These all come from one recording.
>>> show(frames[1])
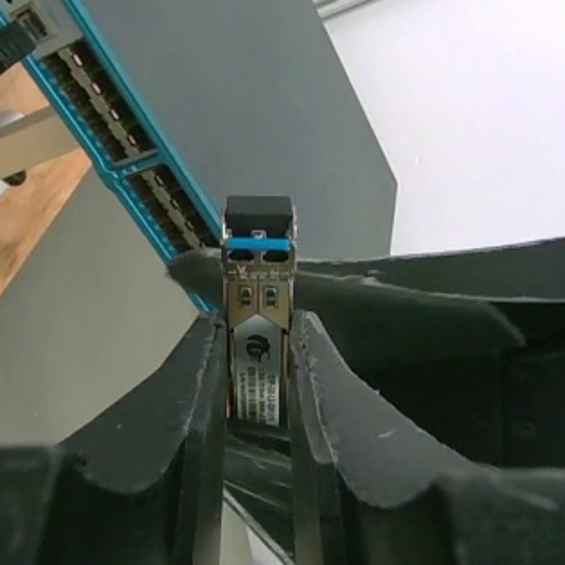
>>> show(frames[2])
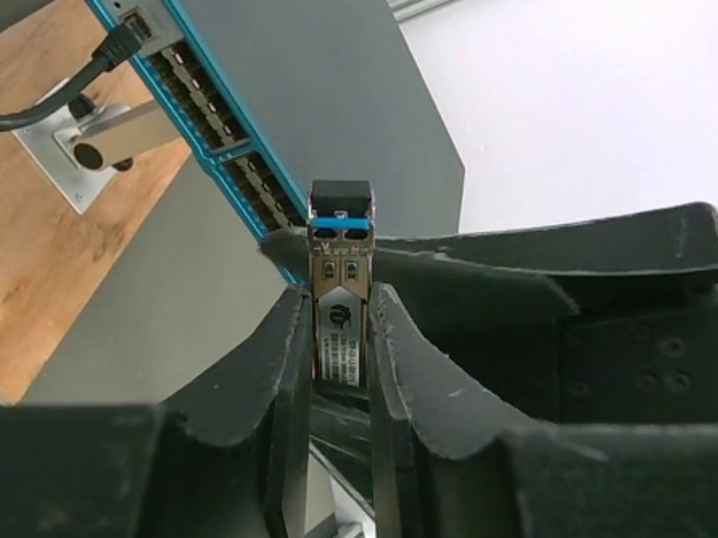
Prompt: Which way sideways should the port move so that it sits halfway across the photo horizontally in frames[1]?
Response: right

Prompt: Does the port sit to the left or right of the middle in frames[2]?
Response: left

